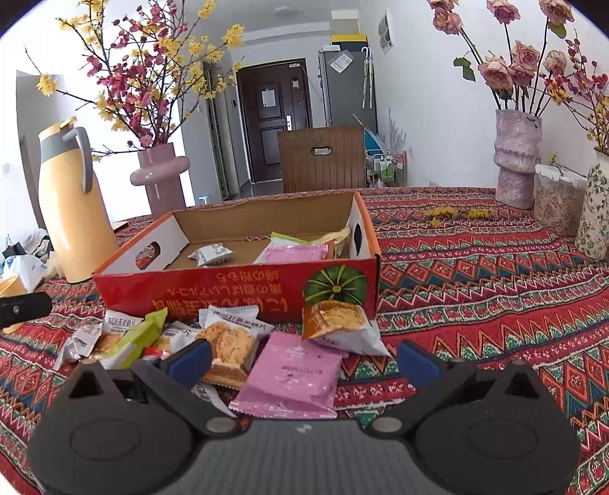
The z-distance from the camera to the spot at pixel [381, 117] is 98.0 in.
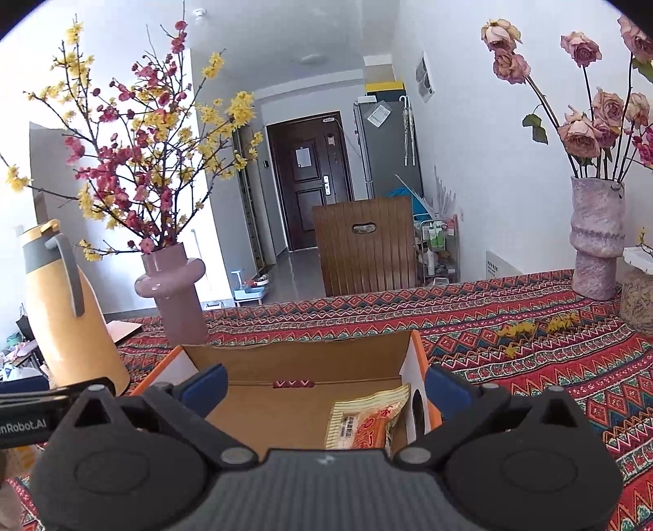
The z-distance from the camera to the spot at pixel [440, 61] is 52.6 in.
